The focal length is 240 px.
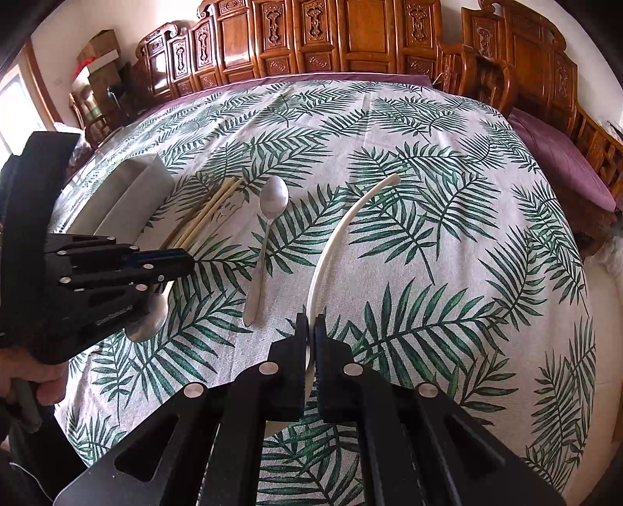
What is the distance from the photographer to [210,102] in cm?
50.6

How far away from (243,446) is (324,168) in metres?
0.257

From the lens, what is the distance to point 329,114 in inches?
13.14

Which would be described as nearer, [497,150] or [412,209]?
[412,209]

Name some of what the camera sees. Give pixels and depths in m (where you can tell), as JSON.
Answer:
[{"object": "white ladle", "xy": [329, 244]}, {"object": "cloth", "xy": [448, 253], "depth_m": 0.175}]

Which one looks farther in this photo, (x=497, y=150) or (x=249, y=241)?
(x=497, y=150)

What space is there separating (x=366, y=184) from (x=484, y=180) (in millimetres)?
152

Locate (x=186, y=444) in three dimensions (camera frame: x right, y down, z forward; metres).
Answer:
(-0.034, 0.050, 0.045)

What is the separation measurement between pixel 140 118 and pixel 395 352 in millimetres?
1884

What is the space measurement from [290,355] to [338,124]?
0.328 meters

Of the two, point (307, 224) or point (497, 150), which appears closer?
point (307, 224)

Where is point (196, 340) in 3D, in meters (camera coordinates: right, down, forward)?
(-0.088, 0.060, 0.164)

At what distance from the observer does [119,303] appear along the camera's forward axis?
9.6 cm

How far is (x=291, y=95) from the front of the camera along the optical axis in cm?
41.2

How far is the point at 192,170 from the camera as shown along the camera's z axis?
299 mm

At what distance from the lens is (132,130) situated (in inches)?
23.05

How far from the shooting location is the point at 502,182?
213 millimetres

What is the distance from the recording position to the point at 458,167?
22.9cm
